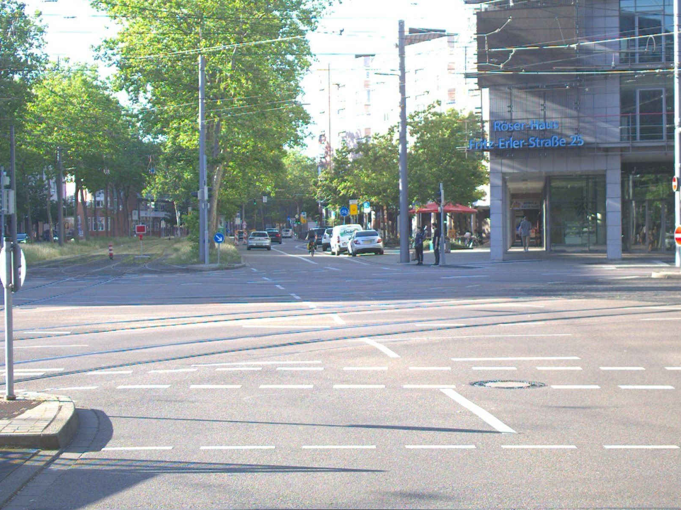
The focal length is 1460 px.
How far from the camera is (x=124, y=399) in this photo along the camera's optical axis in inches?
521

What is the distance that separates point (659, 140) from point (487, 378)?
48.0m

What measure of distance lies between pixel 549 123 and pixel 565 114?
63.9 inches

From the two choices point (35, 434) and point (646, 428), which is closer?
point (35, 434)

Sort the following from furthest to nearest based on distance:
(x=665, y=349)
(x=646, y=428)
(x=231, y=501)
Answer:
(x=665, y=349) > (x=646, y=428) > (x=231, y=501)

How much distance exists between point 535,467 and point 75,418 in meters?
3.60

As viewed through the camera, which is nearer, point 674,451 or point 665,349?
point 674,451

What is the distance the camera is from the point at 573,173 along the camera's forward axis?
6842 centimetres

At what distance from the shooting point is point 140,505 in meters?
8.16

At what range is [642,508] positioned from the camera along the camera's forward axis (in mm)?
8165

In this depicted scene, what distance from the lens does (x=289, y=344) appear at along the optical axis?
65.5ft

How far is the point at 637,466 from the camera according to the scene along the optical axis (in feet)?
31.1

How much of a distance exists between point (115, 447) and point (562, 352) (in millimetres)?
8715

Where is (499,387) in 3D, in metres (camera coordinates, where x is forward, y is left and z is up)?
(14.35, -1.56, -1.30)

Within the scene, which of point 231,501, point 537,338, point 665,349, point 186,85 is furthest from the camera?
point 186,85

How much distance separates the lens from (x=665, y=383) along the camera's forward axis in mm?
14805

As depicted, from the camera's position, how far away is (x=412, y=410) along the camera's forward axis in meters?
12.5

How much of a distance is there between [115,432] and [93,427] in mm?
382

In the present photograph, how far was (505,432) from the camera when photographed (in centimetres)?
1122

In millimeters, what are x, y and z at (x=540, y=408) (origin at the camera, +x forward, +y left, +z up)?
(12638, -1730, -1320)

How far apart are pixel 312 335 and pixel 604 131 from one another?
4382cm

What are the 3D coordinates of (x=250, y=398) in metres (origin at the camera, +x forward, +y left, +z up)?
(13.39, 0.82, -1.31)

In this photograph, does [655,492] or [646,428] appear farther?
[646,428]
